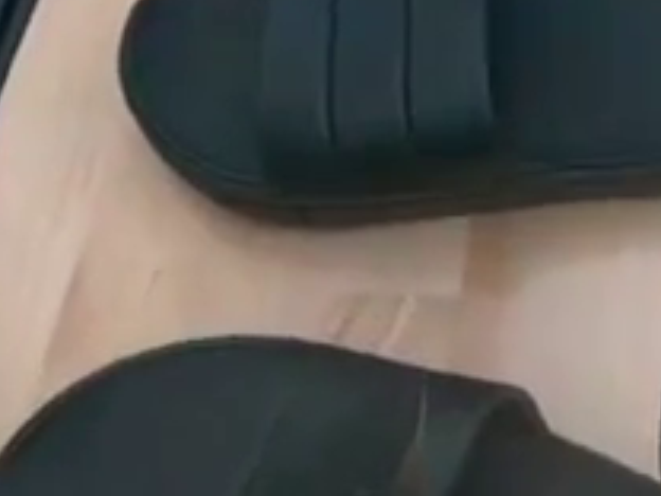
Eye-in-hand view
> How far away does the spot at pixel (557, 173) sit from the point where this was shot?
~0.321 m.
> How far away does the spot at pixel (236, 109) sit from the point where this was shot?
~0.356 m.
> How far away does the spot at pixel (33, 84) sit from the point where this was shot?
~0.432 m.
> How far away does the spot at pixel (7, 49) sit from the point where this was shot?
~0.445 m.
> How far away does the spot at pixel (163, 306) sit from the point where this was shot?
~0.362 m.
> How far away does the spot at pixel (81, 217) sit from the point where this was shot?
~0.390 m.
